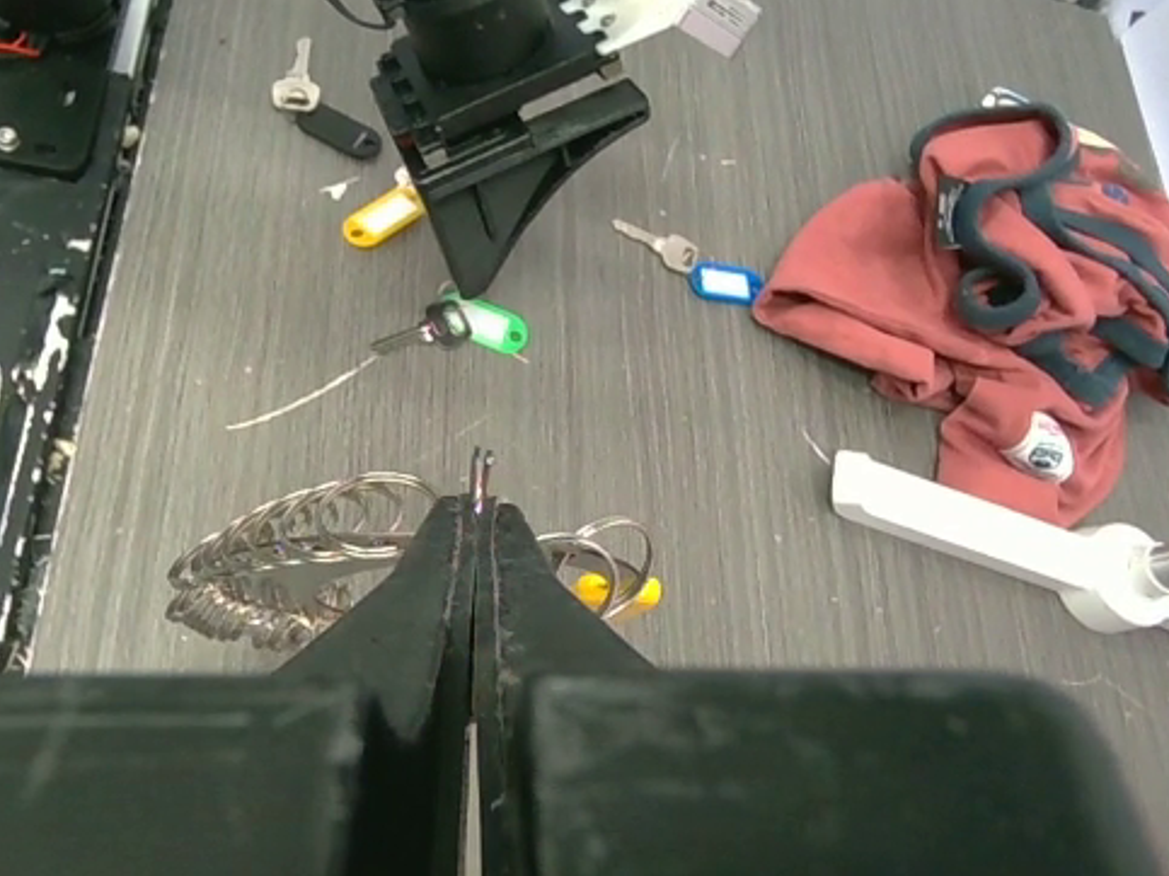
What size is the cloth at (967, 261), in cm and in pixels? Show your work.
Actual size ≈ 19.2 cm
Opposite edges: (876, 181), (1125, 400)
Apparent size = √((1125 - 876)² + (400 - 181)²) = 332 px
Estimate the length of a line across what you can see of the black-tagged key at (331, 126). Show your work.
Actual size ≈ 4.3 cm
Opposite edges: (305, 113), (378, 150)
Apparent size = √((378 - 305)² + (150 - 113)²) = 82 px
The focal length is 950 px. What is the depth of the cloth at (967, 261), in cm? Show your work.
Distance from the camera = focal length · actual size / apparent size = 950 · 19.2 / 332 = 54.9 cm
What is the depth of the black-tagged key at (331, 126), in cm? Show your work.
Distance from the camera = focal length · actual size / apparent size = 950 · 4.3 / 82 = 49.8 cm
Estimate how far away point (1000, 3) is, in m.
0.731
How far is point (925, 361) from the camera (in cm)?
51.4
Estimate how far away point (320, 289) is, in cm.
46.9
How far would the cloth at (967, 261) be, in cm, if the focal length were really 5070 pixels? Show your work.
Distance from the camera = focal length · actual size / apparent size = 5070 · 19.2 / 332 = 293.2 cm
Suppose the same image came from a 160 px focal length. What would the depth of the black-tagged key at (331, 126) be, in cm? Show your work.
Distance from the camera = focal length · actual size / apparent size = 160 · 4.3 / 82 = 8.4 cm
